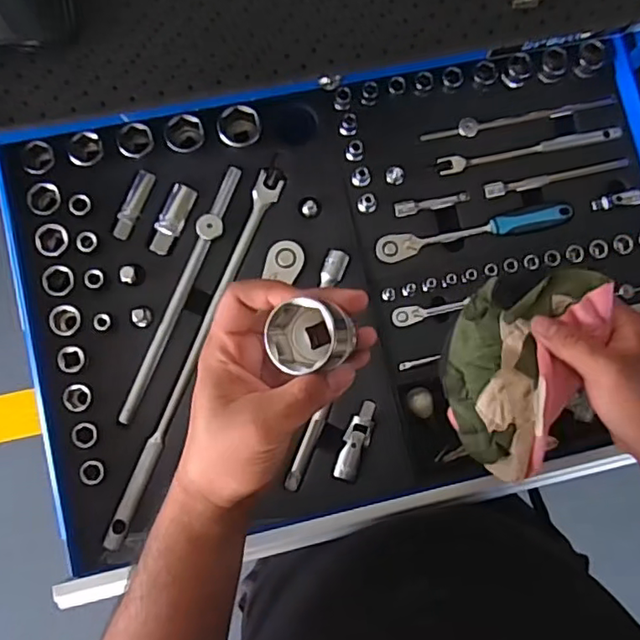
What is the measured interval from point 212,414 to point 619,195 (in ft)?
1.48

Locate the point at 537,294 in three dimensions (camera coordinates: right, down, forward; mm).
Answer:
(156, -17, 410)

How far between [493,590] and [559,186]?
0.37m

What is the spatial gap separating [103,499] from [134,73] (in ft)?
1.14

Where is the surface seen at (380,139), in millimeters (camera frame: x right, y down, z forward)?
(58, -169, 551)

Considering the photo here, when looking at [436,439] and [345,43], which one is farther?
[436,439]

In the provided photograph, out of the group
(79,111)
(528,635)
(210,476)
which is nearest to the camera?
(210,476)

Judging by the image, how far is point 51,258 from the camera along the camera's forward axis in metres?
0.51

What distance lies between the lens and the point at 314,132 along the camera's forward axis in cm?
55.4

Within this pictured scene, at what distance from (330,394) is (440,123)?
341 mm

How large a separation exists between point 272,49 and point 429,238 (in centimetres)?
20.9

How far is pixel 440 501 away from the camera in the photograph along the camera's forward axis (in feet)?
1.57

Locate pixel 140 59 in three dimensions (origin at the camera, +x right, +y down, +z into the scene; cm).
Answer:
(-14.1, -20.5, 46.8)

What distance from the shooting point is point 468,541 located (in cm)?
45.9

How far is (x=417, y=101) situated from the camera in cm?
55.7

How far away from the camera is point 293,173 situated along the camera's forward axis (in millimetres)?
545

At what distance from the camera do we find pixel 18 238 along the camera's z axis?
19.77 inches

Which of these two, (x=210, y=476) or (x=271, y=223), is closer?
(x=210, y=476)

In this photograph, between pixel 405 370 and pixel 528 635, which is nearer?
pixel 528 635

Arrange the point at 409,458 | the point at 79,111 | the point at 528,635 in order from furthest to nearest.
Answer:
the point at 409,458 → the point at 79,111 → the point at 528,635

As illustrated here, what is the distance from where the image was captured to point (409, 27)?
1.580ft

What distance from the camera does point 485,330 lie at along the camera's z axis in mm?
466

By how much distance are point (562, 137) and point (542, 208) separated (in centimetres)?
7.8
